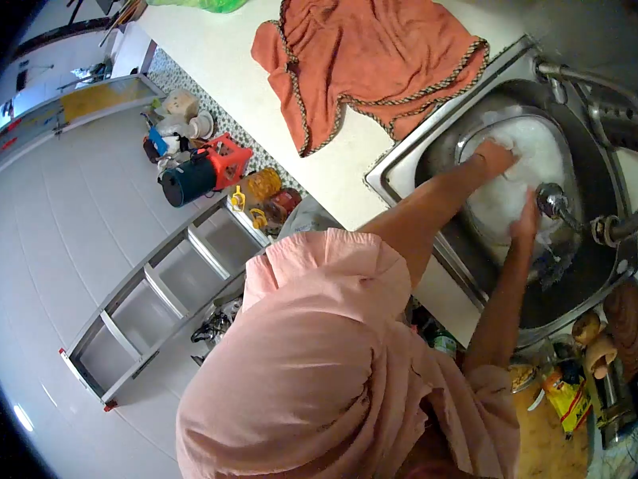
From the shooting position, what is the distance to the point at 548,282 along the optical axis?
0.42 meters

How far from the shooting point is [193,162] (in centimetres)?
112.9

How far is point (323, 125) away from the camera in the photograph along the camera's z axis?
36.7 cm

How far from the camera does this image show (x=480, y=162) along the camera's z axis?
348mm

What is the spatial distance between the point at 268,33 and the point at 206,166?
102.5cm

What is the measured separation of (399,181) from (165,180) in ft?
4.01

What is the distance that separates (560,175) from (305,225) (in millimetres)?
594

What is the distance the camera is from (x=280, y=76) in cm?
33.6

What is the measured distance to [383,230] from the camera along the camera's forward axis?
0.24 meters

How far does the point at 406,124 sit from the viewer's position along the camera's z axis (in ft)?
1.03

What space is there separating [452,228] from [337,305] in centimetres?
44.9

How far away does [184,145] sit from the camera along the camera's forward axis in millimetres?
1348

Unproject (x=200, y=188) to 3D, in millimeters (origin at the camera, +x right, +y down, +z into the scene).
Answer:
(-637, -264, 1180)

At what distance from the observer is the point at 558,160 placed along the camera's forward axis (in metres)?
0.29

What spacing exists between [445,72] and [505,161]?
24.2cm

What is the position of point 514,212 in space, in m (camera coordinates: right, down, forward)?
(0.389, -0.053, 0.374)

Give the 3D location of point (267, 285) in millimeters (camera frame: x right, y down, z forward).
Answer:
(-40, 35, 184)
